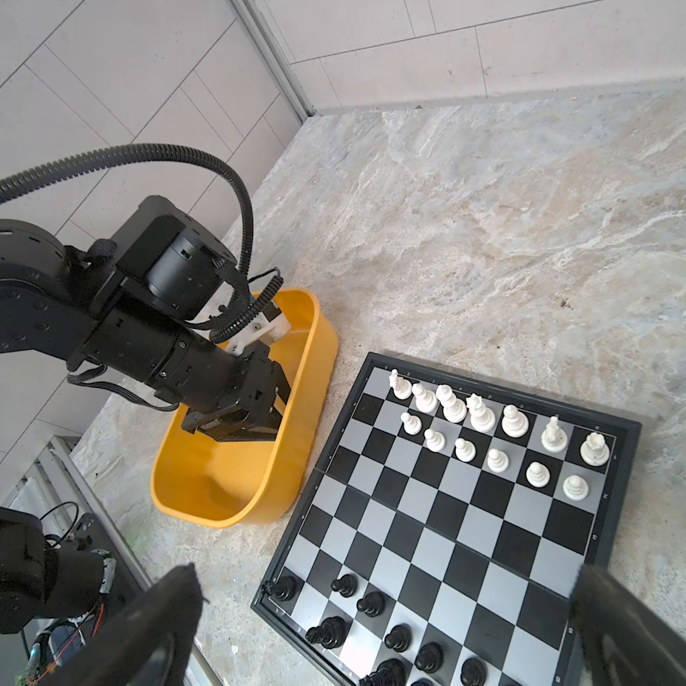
Q: Work out how much the end effector should move sideways and vertically to point at the black chessman seen at 329,634. I need it in centimetres.
A: 3.9cm to the left; 21.8cm down
Q: Is the yellow tray seen at 218,484 found on the right side of the jaws from the camera's view? Answer yes or no.
A: No
Q: Camera-to-black chessman seen at 329,634 range, in centimetres?
A: Roughly 29.8cm
Q: What lateral offset separates the board seen at 474,546 from the gripper's fingertips, in centimetres?
A: 7.1cm to the right
Q: The yellow tray seen at 218,484 — depth, in centimetres?
A: Roughly 45.1cm
